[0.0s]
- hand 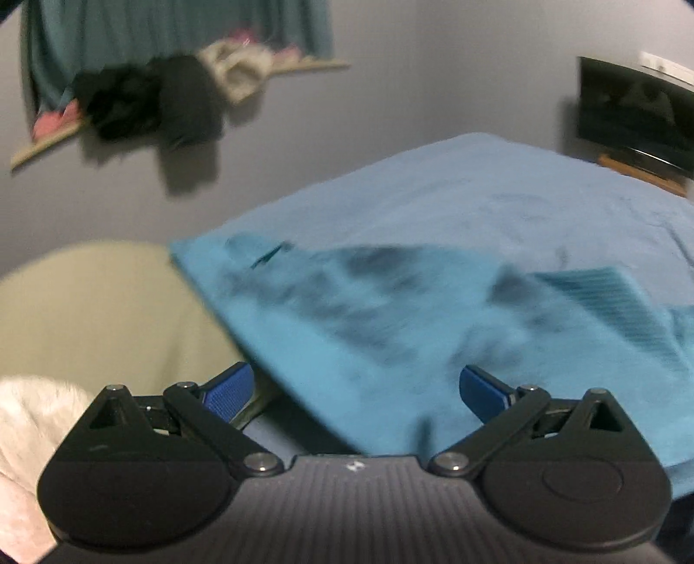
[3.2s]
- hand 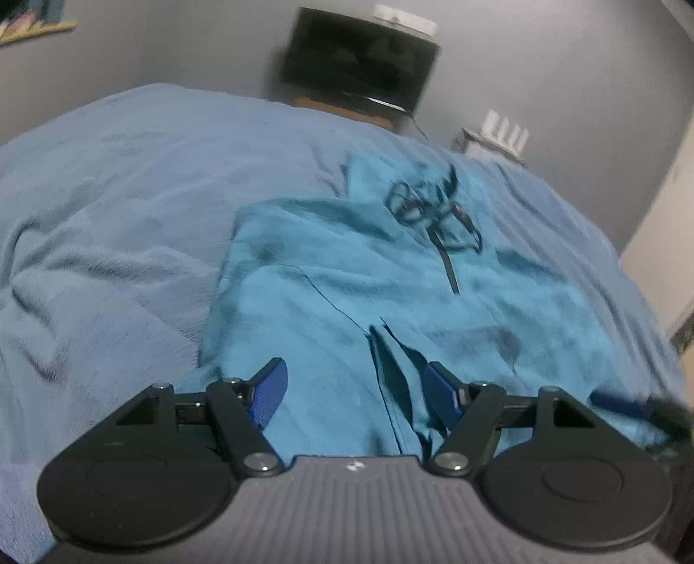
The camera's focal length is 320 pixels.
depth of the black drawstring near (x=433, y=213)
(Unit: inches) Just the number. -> 20.1
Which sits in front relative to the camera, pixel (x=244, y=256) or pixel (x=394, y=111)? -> pixel (x=244, y=256)
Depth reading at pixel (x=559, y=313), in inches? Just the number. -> 17.5
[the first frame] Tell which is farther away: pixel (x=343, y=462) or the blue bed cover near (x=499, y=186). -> blue bed cover near (x=499, y=186)
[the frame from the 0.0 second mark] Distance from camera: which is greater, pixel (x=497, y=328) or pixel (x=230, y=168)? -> pixel (x=230, y=168)
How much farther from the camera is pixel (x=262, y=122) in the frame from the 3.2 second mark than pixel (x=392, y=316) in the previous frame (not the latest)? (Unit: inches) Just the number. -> 15.8
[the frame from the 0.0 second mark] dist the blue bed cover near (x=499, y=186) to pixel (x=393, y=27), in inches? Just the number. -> 66.2
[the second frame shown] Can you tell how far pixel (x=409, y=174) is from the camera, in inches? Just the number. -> 22.7
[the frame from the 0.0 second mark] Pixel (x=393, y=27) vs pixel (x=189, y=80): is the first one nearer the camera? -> Nope
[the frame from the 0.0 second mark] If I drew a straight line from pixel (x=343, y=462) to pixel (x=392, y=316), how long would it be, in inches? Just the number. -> 8.2
